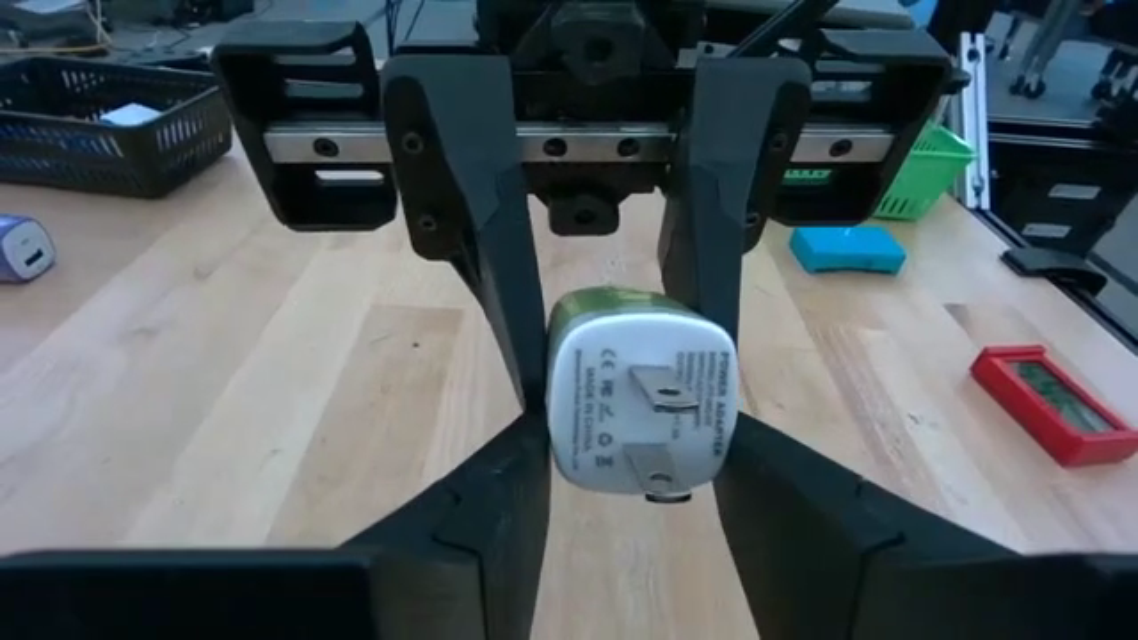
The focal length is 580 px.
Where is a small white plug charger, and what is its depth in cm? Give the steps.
Pixel: (635, 400)
Endpoints: (547, 388), (737, 400)
Size in pixels = sqrt((737 - 547)^2 + (400 - 388)^2) = 190 px
True size: about 3.0 cm
Depth = focal length * true size / size in pixels = 580 * 3.0 / 190 = 9.2 cm
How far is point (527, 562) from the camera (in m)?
0.080
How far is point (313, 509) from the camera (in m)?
0.204
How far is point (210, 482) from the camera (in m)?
0.208
